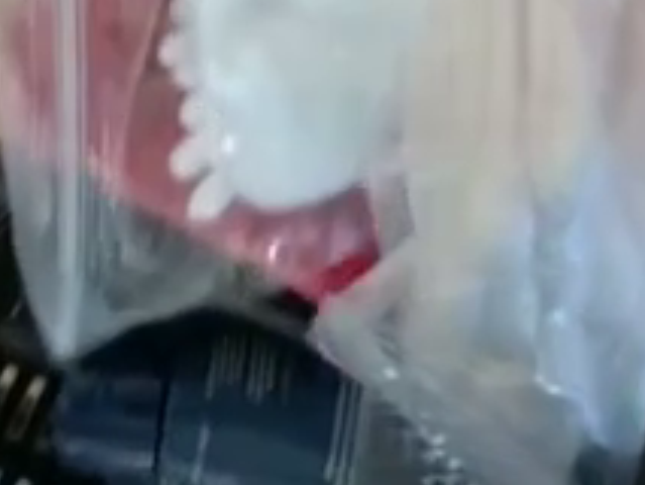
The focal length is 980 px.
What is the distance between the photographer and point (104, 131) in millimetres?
109

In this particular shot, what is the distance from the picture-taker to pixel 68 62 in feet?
0.35

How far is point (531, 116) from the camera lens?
0.08 metres

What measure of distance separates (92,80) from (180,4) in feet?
0.04

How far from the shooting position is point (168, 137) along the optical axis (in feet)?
0.35

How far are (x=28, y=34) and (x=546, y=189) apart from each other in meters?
0.06

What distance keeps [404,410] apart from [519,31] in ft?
0.11

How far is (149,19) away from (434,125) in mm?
37

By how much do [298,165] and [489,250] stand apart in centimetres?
3.2

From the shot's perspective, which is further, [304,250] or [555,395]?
[304,250]

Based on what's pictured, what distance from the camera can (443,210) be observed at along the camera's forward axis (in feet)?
0.26

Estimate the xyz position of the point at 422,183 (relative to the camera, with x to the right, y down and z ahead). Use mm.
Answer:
(8, -5, 81)

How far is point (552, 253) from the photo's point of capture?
76mm

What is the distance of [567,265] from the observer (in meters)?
0.08

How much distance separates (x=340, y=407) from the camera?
0.564 ft

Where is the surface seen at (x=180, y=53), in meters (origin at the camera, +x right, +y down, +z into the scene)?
(-0.014, -0.019, 0.103)

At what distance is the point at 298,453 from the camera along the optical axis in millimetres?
173

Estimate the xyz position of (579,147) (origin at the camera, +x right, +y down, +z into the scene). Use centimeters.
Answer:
(2.1, -0.8, 7.7)
